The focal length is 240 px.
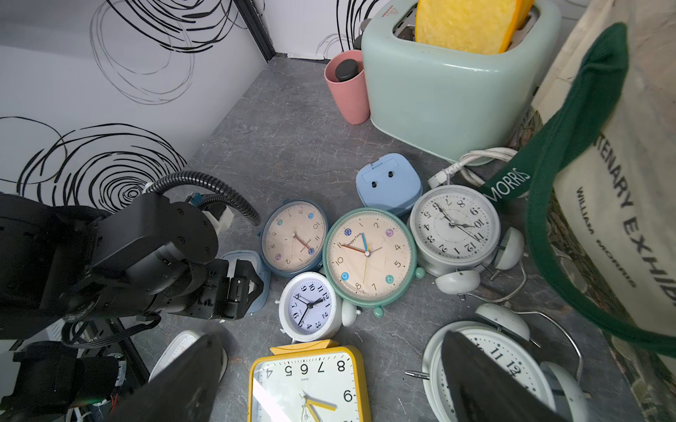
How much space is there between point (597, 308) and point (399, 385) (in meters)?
0.208

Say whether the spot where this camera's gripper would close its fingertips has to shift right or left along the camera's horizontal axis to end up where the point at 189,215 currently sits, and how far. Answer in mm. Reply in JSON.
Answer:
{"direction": "left", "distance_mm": 125}

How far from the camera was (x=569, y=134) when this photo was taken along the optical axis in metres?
0.188

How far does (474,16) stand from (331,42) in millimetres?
441

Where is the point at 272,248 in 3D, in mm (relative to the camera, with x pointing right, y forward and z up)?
(-97, 395, -60)

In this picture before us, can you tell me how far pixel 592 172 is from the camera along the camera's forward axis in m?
0.188

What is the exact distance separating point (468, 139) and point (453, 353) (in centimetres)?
30.4

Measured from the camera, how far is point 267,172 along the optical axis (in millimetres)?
513

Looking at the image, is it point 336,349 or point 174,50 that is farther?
point 174,50

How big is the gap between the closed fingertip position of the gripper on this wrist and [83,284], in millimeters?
191

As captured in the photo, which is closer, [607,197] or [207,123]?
[607,197]

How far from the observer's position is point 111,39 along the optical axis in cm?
48.3

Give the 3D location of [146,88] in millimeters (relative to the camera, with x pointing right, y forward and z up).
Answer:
(-432, 552, 267)

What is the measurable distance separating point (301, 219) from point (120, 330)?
408 millimetres

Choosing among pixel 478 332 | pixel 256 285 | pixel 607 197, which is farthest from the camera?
pixel 256 285

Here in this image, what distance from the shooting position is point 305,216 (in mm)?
401

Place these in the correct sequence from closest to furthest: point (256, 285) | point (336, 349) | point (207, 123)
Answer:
1. point (336, 349)
2. point (256, 285)
3. point (207, 123)

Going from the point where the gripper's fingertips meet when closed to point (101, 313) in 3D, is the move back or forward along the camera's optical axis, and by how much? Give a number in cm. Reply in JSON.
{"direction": "forward", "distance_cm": 9.5}

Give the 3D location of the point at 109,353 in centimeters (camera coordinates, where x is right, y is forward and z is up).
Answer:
(-39.4, 41.9, -23.9)

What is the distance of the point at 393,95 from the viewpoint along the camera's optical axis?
35.1 cm

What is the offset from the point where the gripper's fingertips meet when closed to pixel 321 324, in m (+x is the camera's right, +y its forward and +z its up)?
(-0.013, 0.224, -0.094)

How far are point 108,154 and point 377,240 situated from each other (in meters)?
0.635

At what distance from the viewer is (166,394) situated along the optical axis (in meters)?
0.066

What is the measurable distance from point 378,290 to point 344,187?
193 mm

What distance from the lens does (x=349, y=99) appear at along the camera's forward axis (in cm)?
42.5

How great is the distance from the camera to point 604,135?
0.173 meters

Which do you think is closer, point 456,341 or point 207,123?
point 456,341
